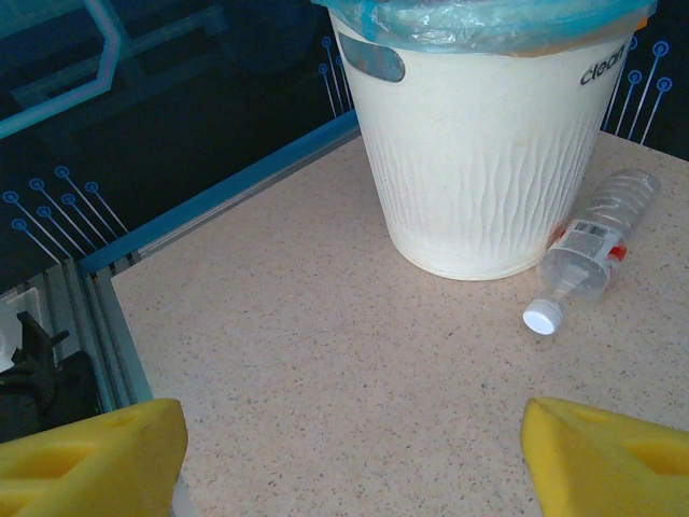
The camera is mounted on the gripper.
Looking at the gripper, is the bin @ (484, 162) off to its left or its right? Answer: right
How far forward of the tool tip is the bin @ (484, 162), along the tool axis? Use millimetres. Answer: 286
